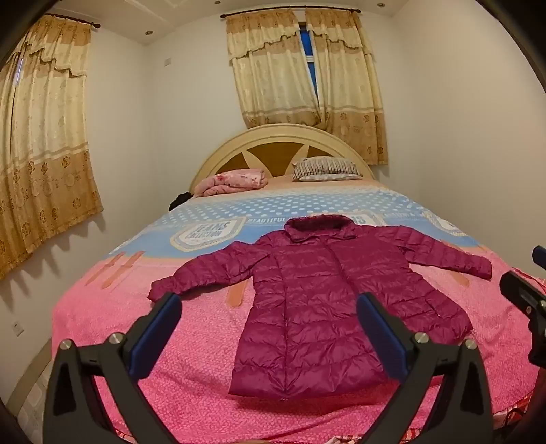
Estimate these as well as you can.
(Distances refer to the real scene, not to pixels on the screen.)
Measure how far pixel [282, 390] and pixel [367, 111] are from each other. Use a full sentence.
Measured point to point, pixel [282, 390] and pixel [367, 111] are 2.06 m apart.
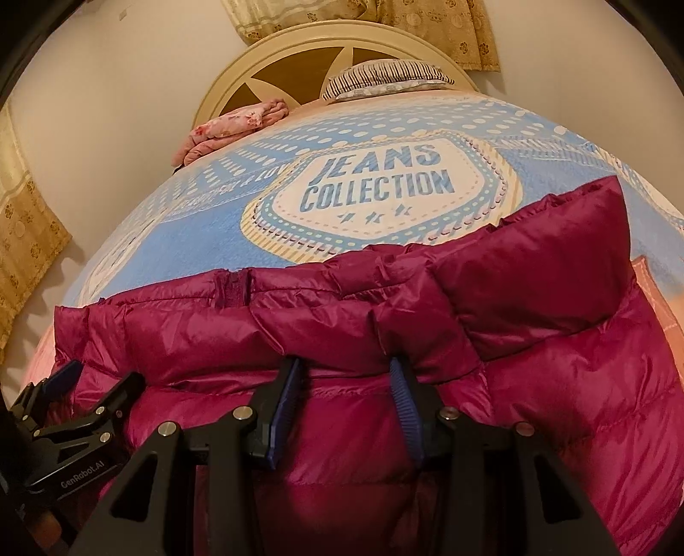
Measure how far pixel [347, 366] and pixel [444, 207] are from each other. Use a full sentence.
Measured point to point, pixel [347, 366] and pixel [444, 207] are 0.16 m apart.
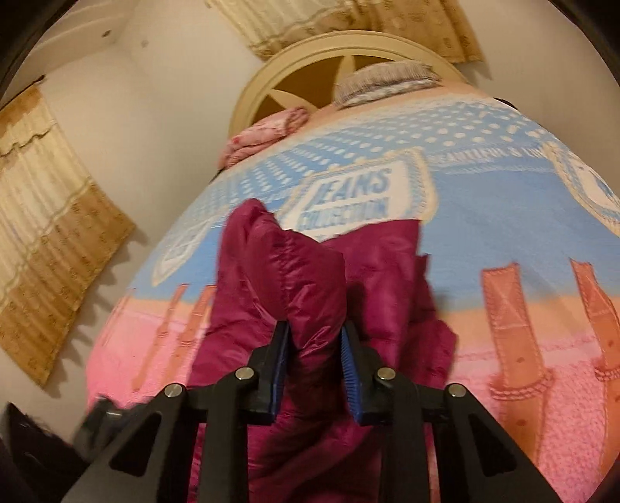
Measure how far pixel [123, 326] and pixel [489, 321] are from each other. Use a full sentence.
Measured point to point, pixel [123, 326] and pixel [489, 321] are 0.77 m apart.
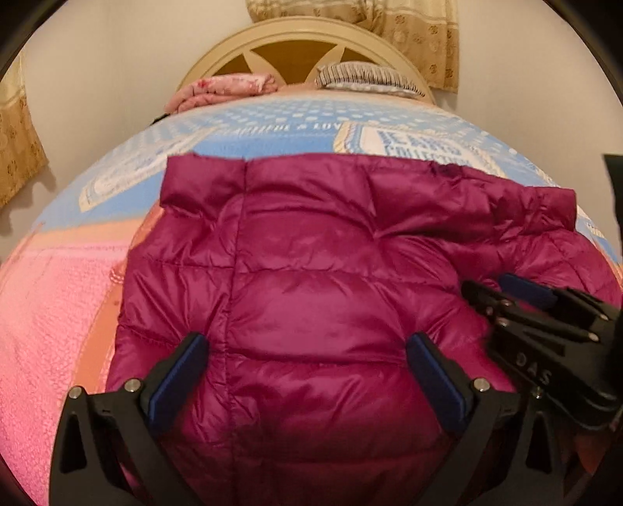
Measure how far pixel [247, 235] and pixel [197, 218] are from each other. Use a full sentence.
Measured point to point, pixel [247, 235] and pixel [197, 218] are 0.04 m apart.
